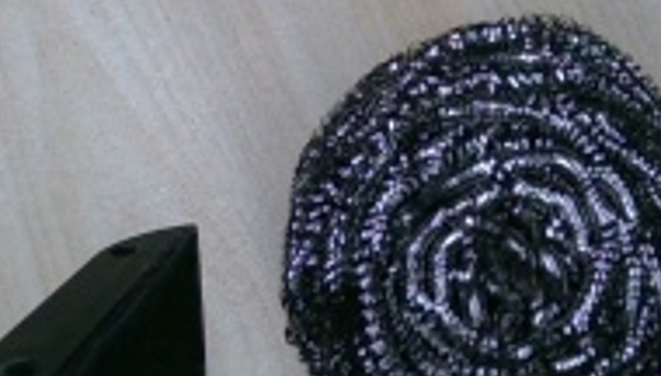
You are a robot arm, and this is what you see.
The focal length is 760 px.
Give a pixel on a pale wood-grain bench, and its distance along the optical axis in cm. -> (19, 5), 14.5cm
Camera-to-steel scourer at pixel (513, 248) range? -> about 8.4cm
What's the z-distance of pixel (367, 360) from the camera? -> about 9.0cm
